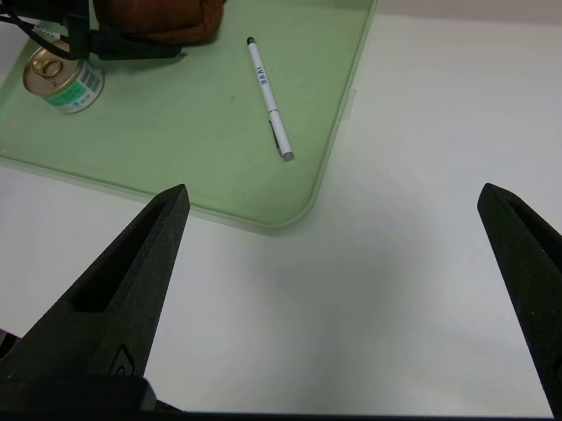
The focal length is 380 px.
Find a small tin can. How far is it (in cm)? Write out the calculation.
Position in the image: (63, 80)
Endpoints: (29, 59), (95, 99)
Apparent span = sqrt((95 - 29)**2 + (99 - 59)**2) = 77 px
Real span ~ 7.4 cm
Distance = focal length * real span / apparent span = 380 * 7.4 / 77 = 36.5 cm
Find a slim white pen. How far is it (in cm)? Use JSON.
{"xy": [274, 115], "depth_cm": 32.5}
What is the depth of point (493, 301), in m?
0.252
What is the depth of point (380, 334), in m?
0.261
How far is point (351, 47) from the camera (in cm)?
34.0
